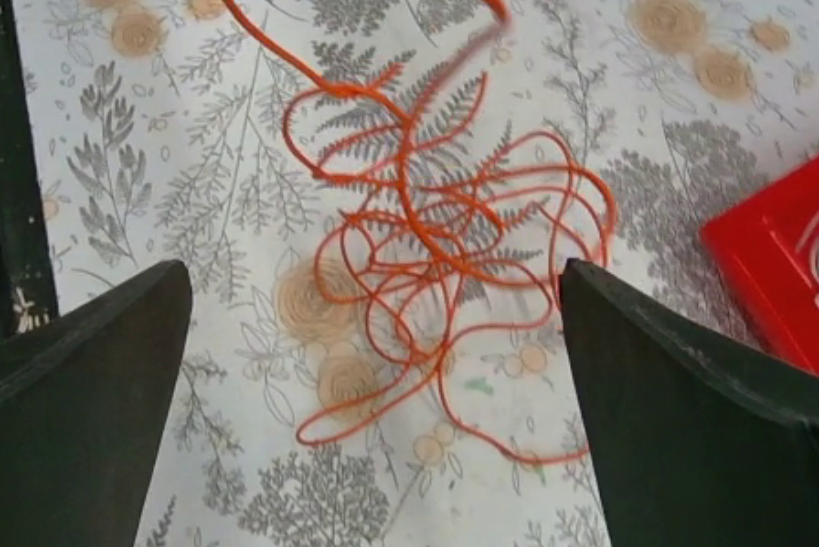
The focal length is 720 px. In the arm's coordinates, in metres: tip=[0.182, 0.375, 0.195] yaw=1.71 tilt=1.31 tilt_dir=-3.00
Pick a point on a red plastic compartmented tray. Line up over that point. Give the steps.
Red plastic compartmented tray: pixel (752, 242)
Spot straight below the gripper: (373, 406)
Gap right in the picture ≈ 0.156 m
Gap up in the picture ≈ 0.060 m
Picture right, in the arm's axes = (cos(yaw), sin(yaw)) = (cos(1.71), sin(1.71)) = (-0.139, 0.990)
Picture up, in the arm's axes = (-sin(yaw), cos(yaw)) = (-0.990, -0.139)
Move = gap right · picture right + gap up · picture up = 0.156 · (-0.139, 0.990) + 0.060 · (-0.990, -0.139) = (-0.081, 0.146) m
Target = tip + move = (0.182, 0.375) + (-0.081, 0.146) = (0.101, 0.521) m
Length of the move = √((-0.081)² + 0.146²) = 0.167 m
Already lined up (within 0.02 m)? 0.167 ≥ 0.02, so no
